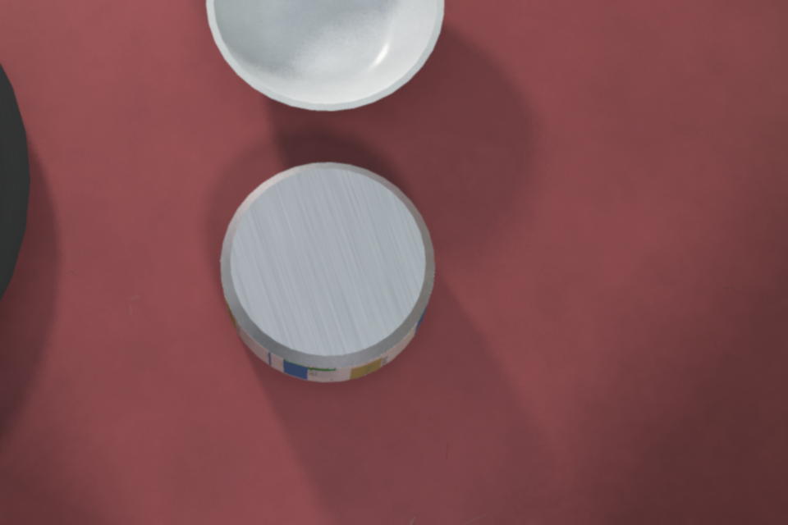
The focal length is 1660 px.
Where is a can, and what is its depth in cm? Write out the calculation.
Location: (327, 271)
Endpoints: (327, 162), (327, 381)
Apparent size = 381 - 162 = 219 px
Physical size ~ 8.8 cm
Distance = focal length * physical size / apparent size = 1660 * 8.8 / 219 = 66.7 cm
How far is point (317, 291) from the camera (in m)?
0.650
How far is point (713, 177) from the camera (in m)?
0.710
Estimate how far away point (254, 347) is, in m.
0.659
